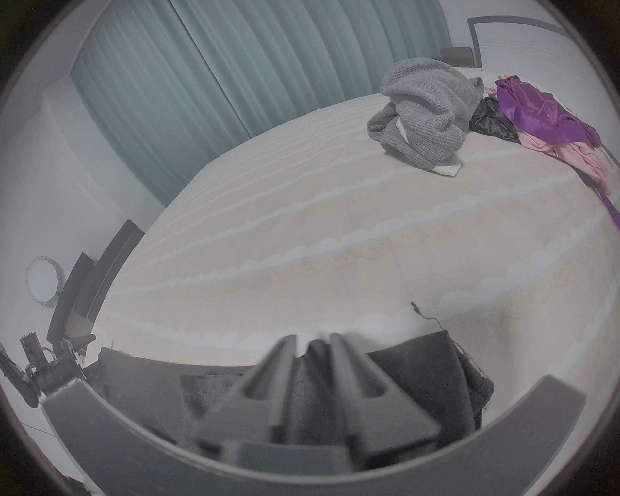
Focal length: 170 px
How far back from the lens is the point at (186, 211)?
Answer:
around 44.8 centimeters
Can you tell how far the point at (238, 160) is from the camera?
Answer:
around 59.3 centimeters
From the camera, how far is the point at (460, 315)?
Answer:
around 7.8 centimeters
